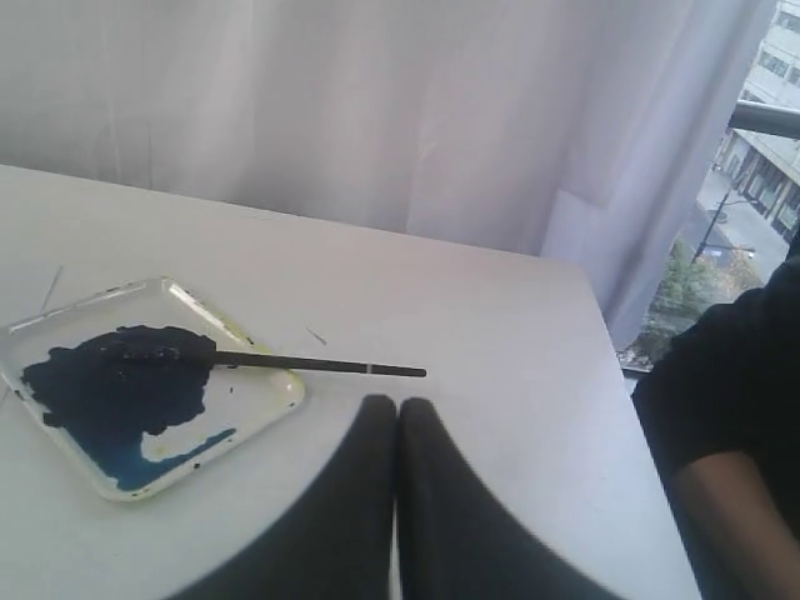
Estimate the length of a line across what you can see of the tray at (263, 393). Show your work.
True span: about 20.3 cm
Edge pixels: (45, 430), (226, 321)
Apparent span = sqrt((226 - 45)^2 + (430 - 321)^2) = 211 px
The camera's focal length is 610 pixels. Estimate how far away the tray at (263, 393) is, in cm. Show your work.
Distance from the camera = focal length * true span / apparent span = 610 * 20.3 / 211 = 58.7 cm
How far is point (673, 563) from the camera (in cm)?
50.7
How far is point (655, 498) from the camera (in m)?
0.562
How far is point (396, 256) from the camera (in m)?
0.864
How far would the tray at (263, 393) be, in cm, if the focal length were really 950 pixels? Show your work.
Distance from the camera = focal length * true span / apparent span = 950 * 20.3 / 211 = 91.4 cm
